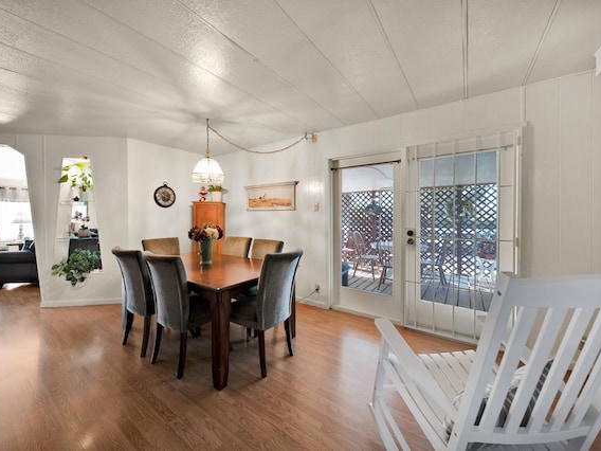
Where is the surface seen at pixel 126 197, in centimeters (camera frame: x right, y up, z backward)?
(-254, 41, -371)

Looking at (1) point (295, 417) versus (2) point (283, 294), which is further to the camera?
(2) point (283, 294)

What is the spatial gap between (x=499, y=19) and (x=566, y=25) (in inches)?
16.7

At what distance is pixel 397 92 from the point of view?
2417 mm

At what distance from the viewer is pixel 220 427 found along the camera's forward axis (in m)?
1.50

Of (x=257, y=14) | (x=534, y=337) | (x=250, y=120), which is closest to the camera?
(x=257, y=14)

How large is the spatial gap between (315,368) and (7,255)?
18.1ft

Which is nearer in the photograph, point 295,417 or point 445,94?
point 295,417

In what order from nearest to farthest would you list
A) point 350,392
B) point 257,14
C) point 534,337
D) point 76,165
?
point 257,14, point 350,392, point 534,337, point 76,165

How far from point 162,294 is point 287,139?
8.75ft

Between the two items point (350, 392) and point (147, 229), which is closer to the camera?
point (350, 392)

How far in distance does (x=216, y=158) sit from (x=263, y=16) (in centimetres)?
346

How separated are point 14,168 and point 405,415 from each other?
910 centimetres

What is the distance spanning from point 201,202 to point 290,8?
3.41 metres

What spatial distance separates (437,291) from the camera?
9.08 feet

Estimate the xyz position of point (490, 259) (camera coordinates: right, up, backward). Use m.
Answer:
(1.75, -0.32, -2.50)

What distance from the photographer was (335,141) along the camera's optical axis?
336cm

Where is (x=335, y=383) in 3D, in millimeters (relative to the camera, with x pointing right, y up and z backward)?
(252, -1153, -1924)

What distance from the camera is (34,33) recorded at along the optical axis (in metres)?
1.53

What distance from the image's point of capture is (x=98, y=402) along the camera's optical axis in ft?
5.44

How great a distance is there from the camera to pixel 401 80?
2.21 m

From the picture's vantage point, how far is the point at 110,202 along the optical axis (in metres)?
3.64

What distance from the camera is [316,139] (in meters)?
3.51
